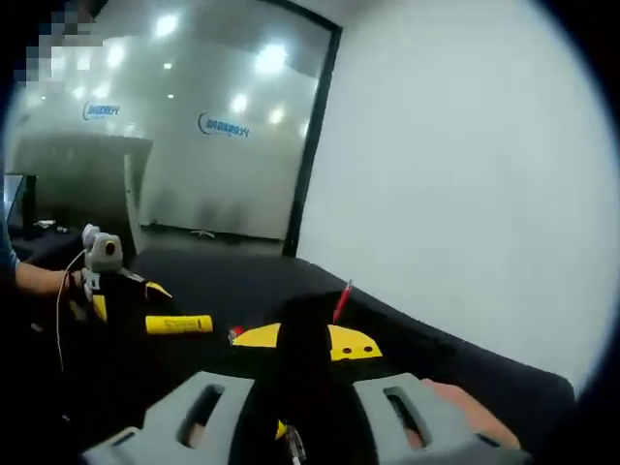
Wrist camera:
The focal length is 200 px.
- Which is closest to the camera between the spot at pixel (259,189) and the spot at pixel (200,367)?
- the spot at pixel (200,367)
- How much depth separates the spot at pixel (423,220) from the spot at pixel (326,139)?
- 0.415 meters
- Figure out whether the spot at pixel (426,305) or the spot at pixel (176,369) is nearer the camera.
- the spot at pixel (176,369)
